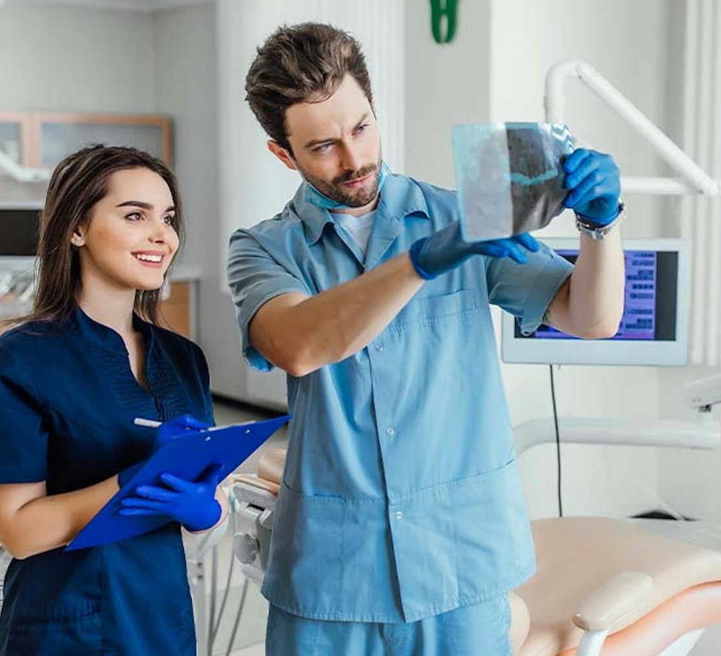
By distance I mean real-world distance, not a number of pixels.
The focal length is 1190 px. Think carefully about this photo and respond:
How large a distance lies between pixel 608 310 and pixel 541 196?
0.73 feet

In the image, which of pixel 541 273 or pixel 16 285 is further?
pixel 16 285

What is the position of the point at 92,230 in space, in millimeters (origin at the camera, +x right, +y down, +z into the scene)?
(-340, -123, 1511)

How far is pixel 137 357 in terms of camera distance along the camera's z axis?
1576 mm

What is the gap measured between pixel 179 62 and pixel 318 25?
17.6 ft

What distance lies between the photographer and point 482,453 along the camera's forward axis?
1442mm

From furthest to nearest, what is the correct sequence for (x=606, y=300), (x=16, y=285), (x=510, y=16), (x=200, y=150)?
(x=200, y=150), (x=16, y=285), (x=510, y=16), (x=606, y=300)

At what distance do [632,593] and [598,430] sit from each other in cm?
85

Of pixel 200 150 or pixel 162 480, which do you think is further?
pixel 200 150

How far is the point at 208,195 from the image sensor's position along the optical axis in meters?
6.50

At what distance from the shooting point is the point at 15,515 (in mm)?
1424

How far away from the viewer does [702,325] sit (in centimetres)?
362

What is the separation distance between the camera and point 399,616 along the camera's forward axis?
142 cm

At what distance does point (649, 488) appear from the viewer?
12.4 ft

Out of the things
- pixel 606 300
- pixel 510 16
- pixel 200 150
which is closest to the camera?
pixel 606 300

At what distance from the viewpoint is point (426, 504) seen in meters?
1.42

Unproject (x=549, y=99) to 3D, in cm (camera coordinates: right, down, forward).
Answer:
(40, -49, 254)

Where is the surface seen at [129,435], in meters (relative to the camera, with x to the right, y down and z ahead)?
(-0.29, 0.13, 1.49)

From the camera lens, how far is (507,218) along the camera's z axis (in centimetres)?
117

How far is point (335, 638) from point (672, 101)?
2.77 metres

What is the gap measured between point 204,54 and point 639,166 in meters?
3.26

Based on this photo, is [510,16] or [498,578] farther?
[510,16]

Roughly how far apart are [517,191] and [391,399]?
0.35 metres
